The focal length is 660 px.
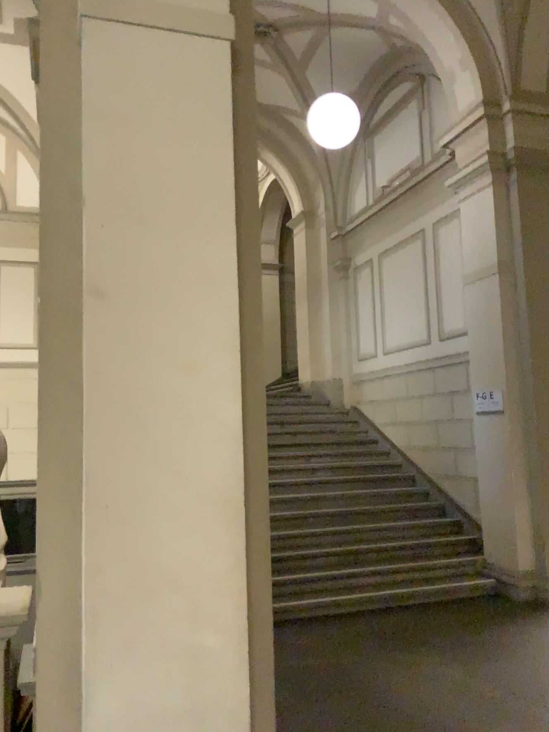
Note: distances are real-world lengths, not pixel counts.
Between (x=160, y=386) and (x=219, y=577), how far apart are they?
0.69 meters

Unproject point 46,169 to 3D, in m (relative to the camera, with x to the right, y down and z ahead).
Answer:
(-0.86, -0.74, 2.46)

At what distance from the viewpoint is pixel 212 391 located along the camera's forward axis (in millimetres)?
2339

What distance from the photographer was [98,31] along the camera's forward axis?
2.36 metres

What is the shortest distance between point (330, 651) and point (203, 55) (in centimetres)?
395

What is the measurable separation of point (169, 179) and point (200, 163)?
0.43 feet

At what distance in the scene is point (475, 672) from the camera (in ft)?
13.6

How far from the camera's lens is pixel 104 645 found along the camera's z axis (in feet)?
7.06

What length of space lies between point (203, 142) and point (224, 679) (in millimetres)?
1912

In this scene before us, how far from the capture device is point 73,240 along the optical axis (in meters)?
2.40

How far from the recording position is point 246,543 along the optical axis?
2419 millimetres

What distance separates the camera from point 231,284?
2395mm

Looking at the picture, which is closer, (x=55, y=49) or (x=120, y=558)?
(x=120, y=558)

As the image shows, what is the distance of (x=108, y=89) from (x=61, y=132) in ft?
0.79

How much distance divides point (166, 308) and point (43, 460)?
2.27ft

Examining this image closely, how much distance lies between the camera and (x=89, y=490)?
7.19 feet

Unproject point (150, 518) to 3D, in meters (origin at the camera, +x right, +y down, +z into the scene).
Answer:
(-0.42, 0.52, 2.24)

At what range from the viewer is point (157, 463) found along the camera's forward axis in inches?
89.3

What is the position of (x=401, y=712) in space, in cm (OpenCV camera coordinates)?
(71, 195, 371)

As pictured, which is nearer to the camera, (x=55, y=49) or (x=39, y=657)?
(x=39, y=657)
